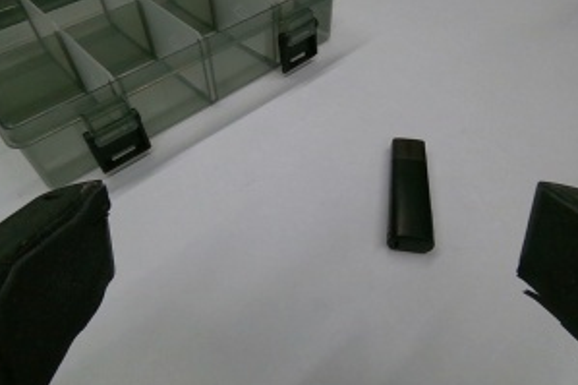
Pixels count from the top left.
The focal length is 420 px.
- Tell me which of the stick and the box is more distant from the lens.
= box
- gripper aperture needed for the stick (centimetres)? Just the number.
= 1.8
